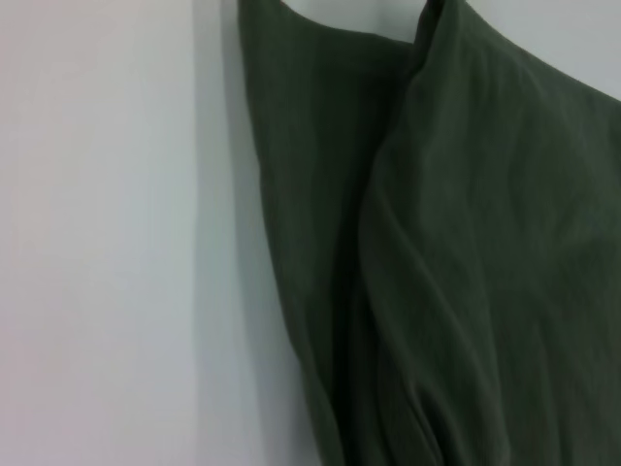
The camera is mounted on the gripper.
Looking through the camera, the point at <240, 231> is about 21.1 cm away.
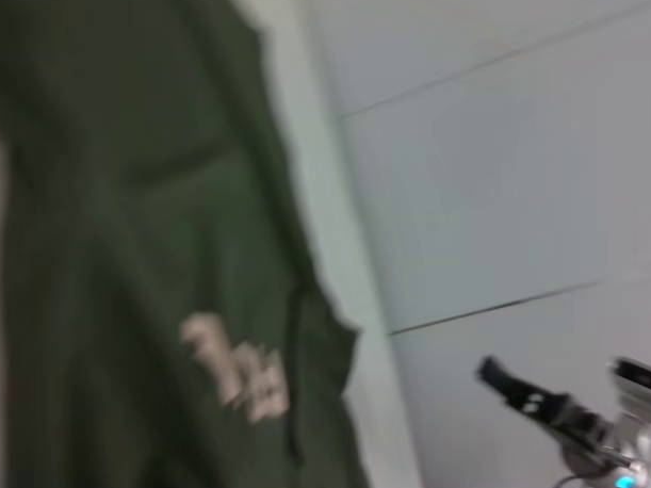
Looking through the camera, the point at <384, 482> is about 70.9 cm away.
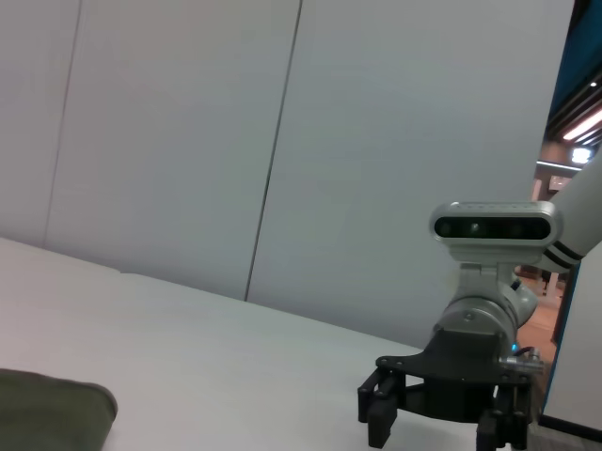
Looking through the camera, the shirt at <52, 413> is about 41.7 cm away.
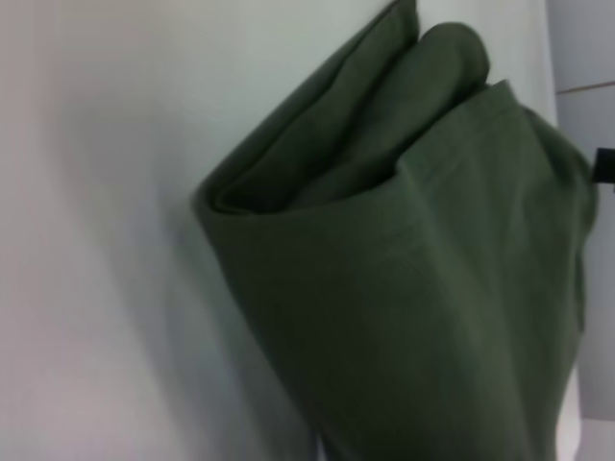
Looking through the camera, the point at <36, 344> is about 12.3 cm away.
